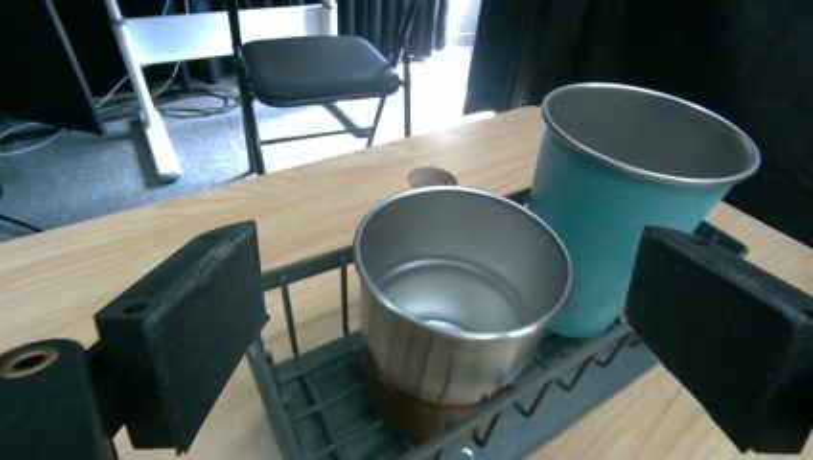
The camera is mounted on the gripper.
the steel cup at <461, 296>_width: 7 cm
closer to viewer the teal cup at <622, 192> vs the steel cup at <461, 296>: the teal cup
